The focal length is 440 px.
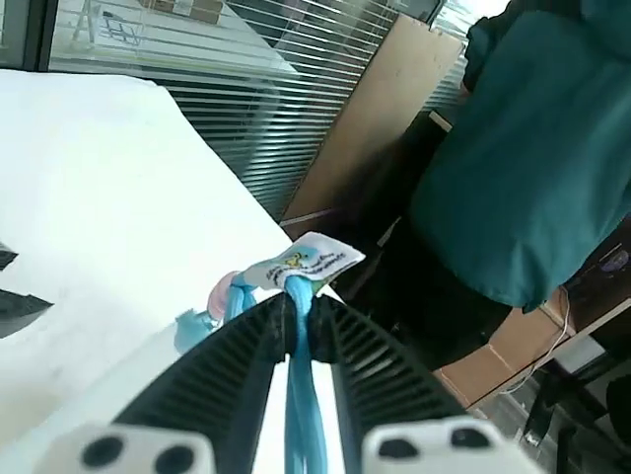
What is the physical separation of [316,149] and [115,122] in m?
0.881

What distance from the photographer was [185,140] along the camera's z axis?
68.5 centimetres

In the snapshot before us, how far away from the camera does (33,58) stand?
653 millimetres

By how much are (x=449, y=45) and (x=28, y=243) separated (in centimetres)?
149.9

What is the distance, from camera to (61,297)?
411mm

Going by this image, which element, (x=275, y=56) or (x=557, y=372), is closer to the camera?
(x=275, y=56)

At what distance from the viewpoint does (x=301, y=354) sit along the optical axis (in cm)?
13.8

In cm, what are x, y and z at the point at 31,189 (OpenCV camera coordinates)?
(-31.4, -5.1, 47.7)

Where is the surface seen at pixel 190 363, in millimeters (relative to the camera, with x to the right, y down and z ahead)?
(-31, 29, 102)

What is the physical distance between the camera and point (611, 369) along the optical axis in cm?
204.2

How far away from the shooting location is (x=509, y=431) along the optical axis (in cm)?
183.1

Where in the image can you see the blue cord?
(302, 435)

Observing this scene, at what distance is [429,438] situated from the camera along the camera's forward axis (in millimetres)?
78

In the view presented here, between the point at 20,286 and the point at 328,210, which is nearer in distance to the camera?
the point at 20,286

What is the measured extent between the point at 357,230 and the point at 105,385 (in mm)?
1991

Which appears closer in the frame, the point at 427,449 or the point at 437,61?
the point at 427,449

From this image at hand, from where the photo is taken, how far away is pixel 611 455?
2.016 m

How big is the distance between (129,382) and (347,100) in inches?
45.40
